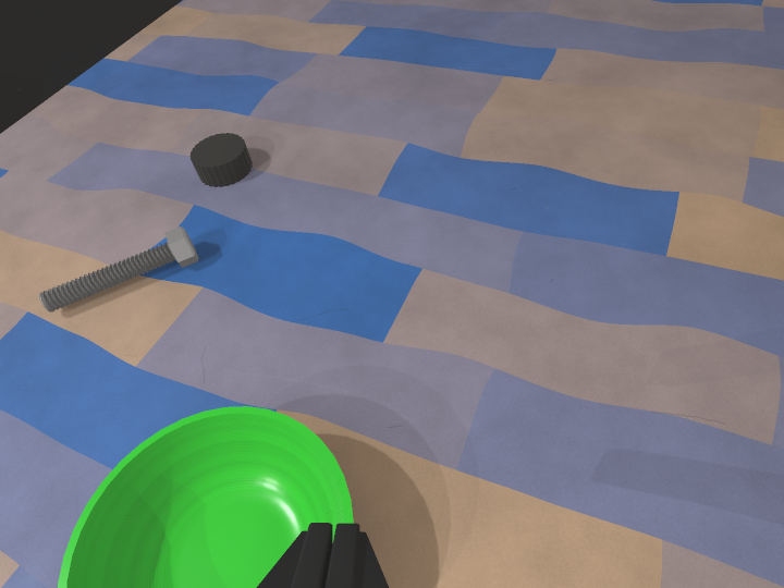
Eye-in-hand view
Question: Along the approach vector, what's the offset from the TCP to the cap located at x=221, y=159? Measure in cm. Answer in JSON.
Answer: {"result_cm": 21.8}

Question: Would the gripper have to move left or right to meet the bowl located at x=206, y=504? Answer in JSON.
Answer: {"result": "left"}

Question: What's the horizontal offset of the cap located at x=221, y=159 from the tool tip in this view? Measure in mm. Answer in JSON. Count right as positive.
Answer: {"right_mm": -89}

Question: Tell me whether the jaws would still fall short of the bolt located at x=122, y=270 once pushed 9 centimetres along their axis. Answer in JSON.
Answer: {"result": true}

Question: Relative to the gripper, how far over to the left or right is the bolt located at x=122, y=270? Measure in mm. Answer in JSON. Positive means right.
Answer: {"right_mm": -129}

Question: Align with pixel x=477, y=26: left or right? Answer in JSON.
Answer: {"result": "right"}

